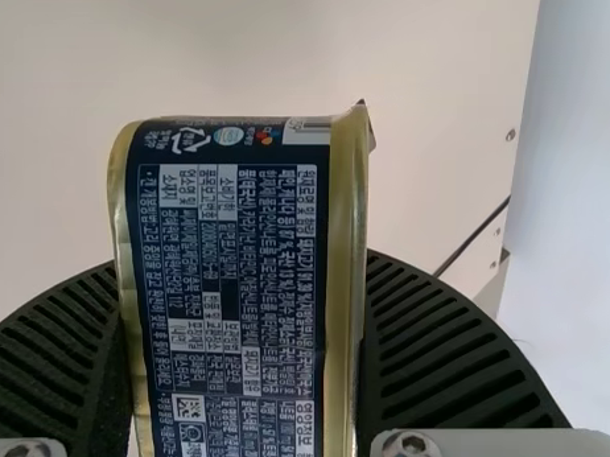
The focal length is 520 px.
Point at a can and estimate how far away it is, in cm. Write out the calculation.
Position in the image: (238, 214)
Edge pixels: (121, 301), (363, 314)
Span in the image = sqrt((363 - 121)^2 + (314 - 301)^2) = 242 px
Physical span: about 4.8 cm
Distance = focal length * physical span / span in the image = 520 * 4.8 / 242 = 10.3 cm
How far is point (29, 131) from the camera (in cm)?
18.5
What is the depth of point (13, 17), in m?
0.162
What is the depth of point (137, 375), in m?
0.107
